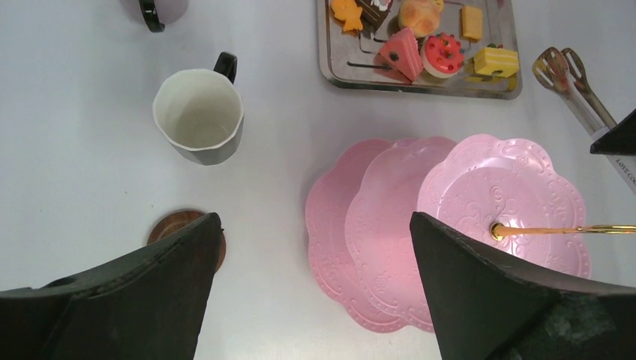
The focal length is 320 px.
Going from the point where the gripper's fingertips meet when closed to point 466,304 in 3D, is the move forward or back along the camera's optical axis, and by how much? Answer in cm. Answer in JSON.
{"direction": "back", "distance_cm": 5.5}

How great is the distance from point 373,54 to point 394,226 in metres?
0.285

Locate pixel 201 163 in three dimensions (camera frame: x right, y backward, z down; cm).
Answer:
(-14.0, -38.1, -2.1)

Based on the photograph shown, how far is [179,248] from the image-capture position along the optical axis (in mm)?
104

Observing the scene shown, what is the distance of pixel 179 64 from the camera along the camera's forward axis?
42.4cm

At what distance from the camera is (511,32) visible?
55.9 centimetres

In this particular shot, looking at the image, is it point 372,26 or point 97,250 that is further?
point 372,26

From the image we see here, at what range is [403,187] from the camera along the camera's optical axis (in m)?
0.347

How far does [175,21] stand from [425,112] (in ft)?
1.249

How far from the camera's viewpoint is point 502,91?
536mm

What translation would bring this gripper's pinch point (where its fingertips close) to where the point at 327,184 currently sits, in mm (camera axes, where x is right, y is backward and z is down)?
(12, -273, -14)

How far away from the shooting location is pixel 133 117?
401 millimetres

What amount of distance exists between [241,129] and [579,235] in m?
0.321

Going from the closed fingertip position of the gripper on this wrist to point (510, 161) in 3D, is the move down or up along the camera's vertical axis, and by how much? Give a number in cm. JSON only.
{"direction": "up", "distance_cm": 3.4}

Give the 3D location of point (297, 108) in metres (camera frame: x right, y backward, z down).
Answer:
(-0.031, -0.452, -0.102)

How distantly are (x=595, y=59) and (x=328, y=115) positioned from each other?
54.1 cm

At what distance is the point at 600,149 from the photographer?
1.296 ft

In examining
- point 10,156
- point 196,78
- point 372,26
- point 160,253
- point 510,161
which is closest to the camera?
point 160,253

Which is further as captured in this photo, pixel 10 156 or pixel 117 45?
pixel 117 45

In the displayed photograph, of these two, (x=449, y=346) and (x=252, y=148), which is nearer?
(x=449, y=346)

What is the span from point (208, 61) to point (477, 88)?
418 millimetres

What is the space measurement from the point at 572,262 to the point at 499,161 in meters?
0.102

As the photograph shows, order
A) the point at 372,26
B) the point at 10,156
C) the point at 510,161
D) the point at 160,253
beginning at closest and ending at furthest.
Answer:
the point at 160,253
the point at 510,161
the point at 10,156
the point at 372,26

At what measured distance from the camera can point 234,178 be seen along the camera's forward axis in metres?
0.417

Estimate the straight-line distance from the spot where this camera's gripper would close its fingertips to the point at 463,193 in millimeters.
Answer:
153

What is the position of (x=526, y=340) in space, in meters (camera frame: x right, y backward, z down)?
(0.044, -0.067, 0.034)

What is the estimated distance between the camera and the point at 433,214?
239 mm
